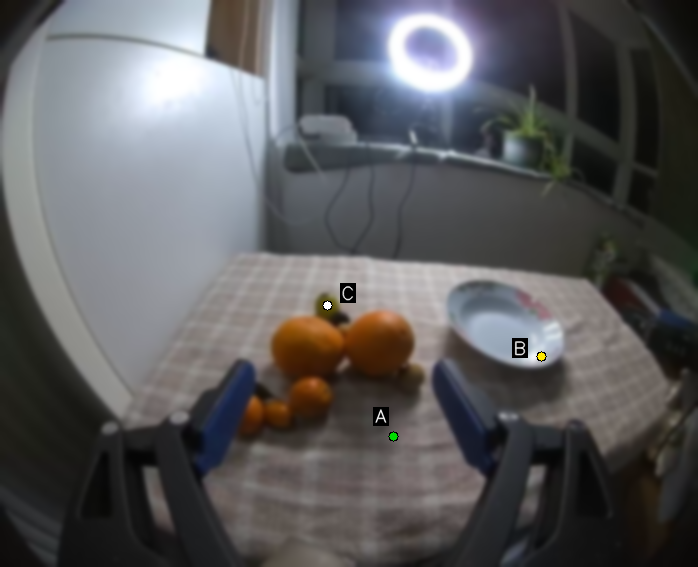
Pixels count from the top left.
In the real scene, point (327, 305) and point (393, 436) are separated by 18.4 cm, point to point.
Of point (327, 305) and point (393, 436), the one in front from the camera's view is point (393, 436).
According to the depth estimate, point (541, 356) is 25.7 cm from the camera.
